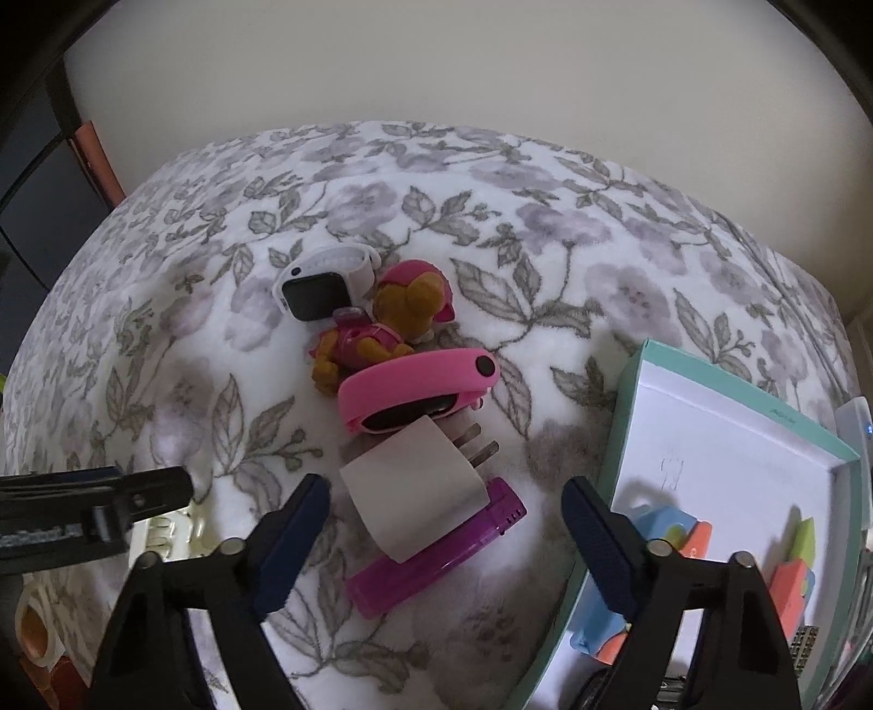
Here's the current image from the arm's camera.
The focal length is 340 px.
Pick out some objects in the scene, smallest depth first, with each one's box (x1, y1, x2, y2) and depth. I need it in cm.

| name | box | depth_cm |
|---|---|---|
| blue orange plastic toy | [570, 506, 713, 665] | 8.9 |
| white power adapter | [340, 416, 489, 563] | 10.6 |
| pink fitness band | [338, 348, 500, 433] | 11.0 |
| pink fitness band | [346, 477, 527, 619] | 11.2 |
| pink dog toy figure | [310, 260, 455, 395] | 14.1 |
| white smartwatch | [273, 243, 381, 322] | 15.8 |

